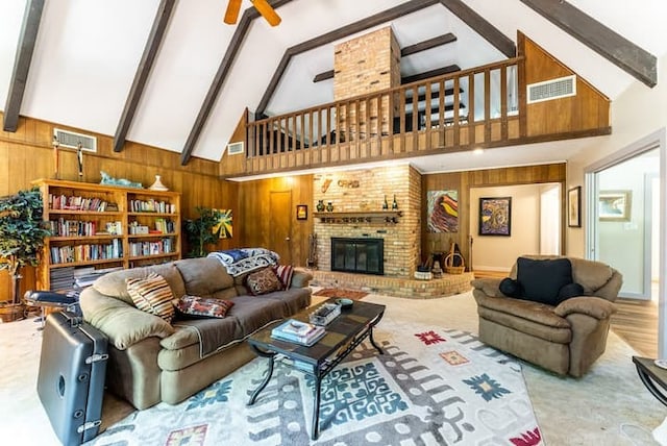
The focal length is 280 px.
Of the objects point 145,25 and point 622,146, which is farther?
point 145,25

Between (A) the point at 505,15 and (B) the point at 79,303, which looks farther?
(A) the point at 505,15

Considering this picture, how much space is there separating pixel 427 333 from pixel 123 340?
2854 millimetres

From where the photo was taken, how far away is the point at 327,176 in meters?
5.96

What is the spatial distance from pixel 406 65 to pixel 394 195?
115 inches

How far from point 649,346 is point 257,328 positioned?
3.95 m

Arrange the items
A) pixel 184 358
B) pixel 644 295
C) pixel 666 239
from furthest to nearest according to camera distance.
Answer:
pixel 644 295
pixel 666 239
pixel 184 358

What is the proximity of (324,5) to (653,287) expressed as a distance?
7422mm

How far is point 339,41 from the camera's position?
548cm

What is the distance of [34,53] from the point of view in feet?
11.7

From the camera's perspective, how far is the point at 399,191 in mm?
5203

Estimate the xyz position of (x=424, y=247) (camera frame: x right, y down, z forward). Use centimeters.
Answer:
(201, 54, 625)

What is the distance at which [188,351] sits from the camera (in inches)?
79.1

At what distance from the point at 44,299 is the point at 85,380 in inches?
65.7

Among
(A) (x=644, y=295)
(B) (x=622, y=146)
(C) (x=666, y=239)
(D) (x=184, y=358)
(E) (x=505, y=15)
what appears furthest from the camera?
(A) (x=644, y=295)

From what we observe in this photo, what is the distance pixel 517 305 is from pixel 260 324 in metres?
2.39

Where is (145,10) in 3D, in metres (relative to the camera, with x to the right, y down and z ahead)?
(-2.57, -2.90, 3.88)

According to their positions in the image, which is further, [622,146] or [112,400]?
[622,146]

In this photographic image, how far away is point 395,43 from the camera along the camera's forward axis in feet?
17.0

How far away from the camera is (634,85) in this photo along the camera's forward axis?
2.84 metres

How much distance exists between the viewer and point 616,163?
3.27 m

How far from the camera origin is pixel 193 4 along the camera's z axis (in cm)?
416

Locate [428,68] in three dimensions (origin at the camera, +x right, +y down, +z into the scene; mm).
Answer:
(2017, -3273, 6004)
